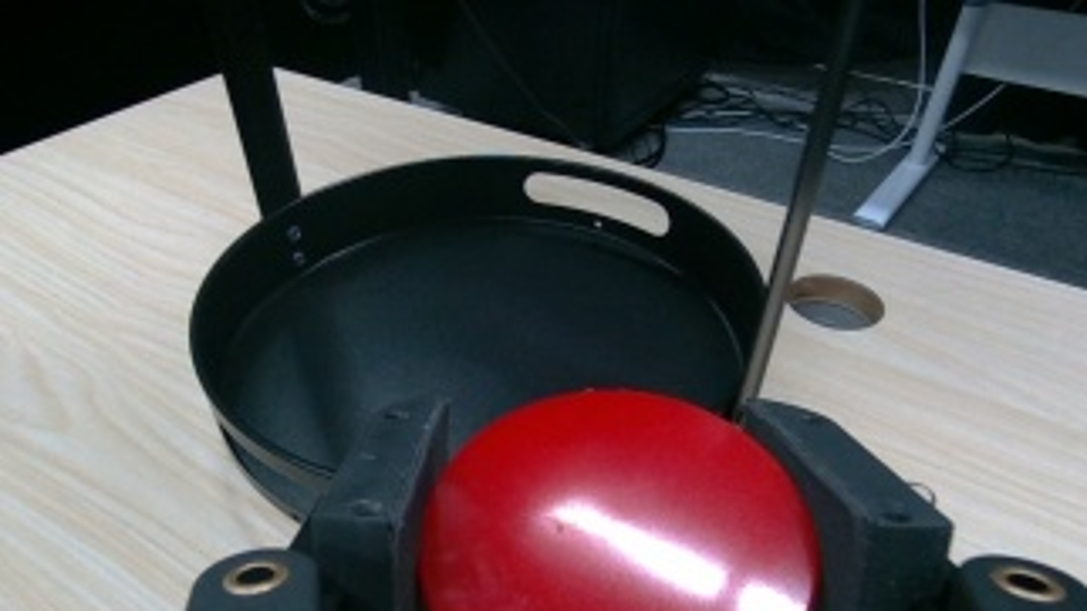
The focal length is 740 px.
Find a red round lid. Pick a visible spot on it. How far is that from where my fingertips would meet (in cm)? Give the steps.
Where the fingertips would meet: pixel (586, 447), depth: about 11.2 cm
Red round lid: pixel (622, 548), depth: about 7.9 cm
Forward = object depth - fingertip depth = 7.9 - 11.2 = -3.3 cm
Right of the fingertips: about 0.1 cm
Down from the fingertips: about 0.9 cm
Distance = sqrt(forward^2 + right^2 + down^2) = sqrt((-3.3)^2 + 0.1^2 + 0.9^2) = 3.4 cm
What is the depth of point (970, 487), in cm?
29.1
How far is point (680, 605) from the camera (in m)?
0.074
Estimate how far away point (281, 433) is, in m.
0.313
